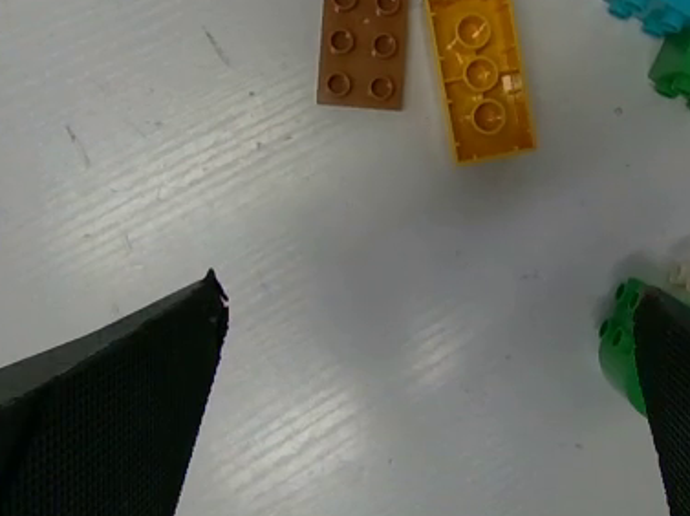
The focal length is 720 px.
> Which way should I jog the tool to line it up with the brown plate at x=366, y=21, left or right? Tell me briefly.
Going by the photo, left.
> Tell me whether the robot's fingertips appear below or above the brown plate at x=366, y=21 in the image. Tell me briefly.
In the image, the robot's fingertips are below the brown plate at x=366, y=21.
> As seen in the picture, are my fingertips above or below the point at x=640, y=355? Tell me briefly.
The fingertips appear above the point at x=640, y=355 in the picture.
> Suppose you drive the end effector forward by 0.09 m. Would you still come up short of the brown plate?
Yes.
